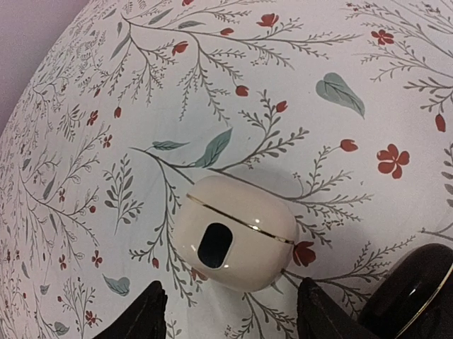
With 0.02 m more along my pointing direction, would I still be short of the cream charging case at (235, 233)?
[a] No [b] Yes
[a] No
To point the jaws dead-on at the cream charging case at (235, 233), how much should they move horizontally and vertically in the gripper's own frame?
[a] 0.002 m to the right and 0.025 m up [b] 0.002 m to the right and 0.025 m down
[a] 0.002 m to the right and 0.025 m up
